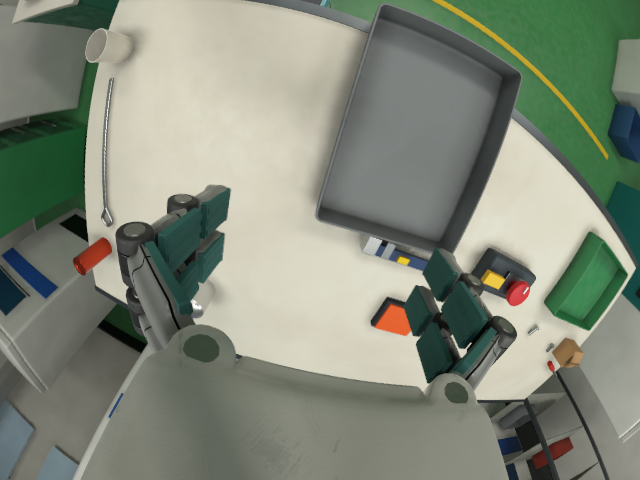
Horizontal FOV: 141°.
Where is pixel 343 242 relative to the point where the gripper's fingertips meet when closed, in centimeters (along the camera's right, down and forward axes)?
(4.9, -0.2, 43.0)

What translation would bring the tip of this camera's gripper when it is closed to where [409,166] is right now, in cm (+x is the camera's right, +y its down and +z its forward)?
(17.6, -15.6, 33.8)

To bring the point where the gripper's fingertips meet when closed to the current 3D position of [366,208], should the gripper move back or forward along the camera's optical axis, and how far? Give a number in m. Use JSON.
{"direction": "forward", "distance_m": 0.385}

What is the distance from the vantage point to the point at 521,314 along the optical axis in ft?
2.178

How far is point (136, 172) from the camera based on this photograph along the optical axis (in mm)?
522

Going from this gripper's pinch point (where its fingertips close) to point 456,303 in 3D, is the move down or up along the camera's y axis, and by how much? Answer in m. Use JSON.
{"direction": "down", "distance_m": 0.022}

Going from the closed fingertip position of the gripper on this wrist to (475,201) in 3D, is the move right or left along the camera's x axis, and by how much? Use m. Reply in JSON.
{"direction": "right", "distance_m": 0.304}

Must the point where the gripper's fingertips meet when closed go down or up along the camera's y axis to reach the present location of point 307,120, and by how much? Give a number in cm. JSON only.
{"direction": "up", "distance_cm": 23.9}

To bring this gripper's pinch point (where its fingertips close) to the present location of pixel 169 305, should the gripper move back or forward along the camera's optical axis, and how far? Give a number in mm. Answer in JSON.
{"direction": "back", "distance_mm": 92}

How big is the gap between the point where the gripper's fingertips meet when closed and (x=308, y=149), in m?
0.392

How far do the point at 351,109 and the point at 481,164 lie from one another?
285mm

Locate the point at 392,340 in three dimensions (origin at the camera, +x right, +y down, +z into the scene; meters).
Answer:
(0.217, 0.301, 0.716)

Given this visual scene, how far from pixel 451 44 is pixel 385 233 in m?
0.411

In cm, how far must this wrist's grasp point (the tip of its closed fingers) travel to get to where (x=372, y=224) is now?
39.9

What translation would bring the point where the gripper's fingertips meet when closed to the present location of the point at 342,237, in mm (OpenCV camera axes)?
(46, -14, 425)

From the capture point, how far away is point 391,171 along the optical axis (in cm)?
49.4

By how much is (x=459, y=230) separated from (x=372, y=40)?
415 millimetres

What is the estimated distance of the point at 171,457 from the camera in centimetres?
2.5

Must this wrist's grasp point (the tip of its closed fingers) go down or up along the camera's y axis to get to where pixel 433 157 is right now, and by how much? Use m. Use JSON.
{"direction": "up", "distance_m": 0.175}

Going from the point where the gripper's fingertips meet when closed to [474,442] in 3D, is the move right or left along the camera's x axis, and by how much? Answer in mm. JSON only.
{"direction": "right", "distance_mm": 30}
